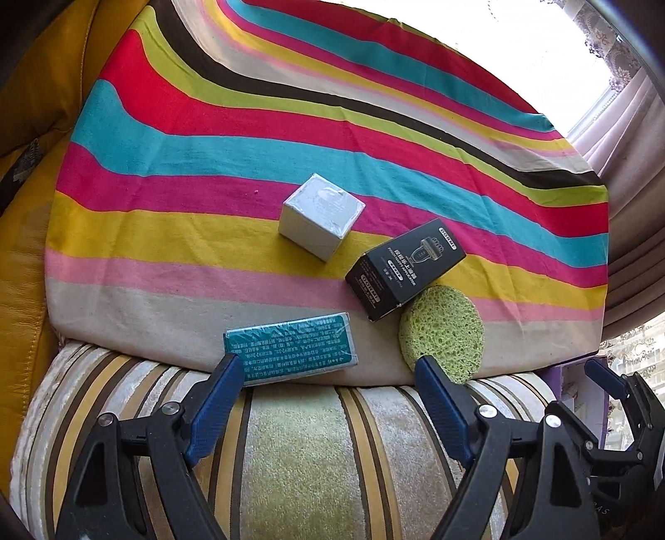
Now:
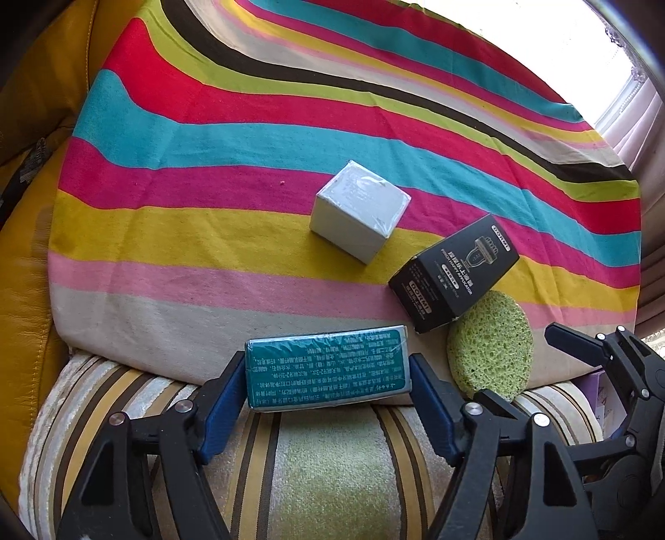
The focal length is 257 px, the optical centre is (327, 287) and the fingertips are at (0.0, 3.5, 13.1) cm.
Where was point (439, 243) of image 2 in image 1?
[386, 242]
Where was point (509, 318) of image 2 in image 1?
[458, 310]
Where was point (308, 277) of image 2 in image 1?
[276, 273]
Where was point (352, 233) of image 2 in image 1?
[313, 235]
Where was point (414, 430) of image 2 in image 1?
[372, 409]
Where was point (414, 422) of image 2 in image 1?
[372, 402]
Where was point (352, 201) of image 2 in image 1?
[313, 208]
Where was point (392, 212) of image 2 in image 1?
[348, 217]
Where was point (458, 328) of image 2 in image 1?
[407, 316]
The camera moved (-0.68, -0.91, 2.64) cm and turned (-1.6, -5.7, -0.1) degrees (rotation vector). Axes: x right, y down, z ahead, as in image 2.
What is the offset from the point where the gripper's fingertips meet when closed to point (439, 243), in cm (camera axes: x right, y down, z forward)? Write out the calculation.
In image 1: (386, 242)
Lens distortion: too large to triangulate
Depth by eye ~ 12.6 cm
Right of the camera ~ 5.9 cm
Down from the camera ~ -2.4 cm
From the fingertips = (right, down, depth) - fingertips = (5.9, -2.4, 12.6) - (0.0, 3.5, 13.1) = (5.9, -5.9, -0.5) cm
Would the fingertips close on that exact spot? no
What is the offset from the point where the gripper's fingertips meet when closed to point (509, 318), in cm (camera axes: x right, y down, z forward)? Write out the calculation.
In image 1: (458, 310)
Lens distortion: too large to triangulate
Depth by eye ~ 14.6 cm
Right of the camera ~ 12.7 cm
Down from the camera ~ 2.2 cm
From the fingertips = (right, down, depth) - fingertips = (12.7, 2.2, 14.6) - (0.0, 3.5, 13.1) = (12.7, -1.3, 1.5) cm
Would the fingertips close on that exact spot? no
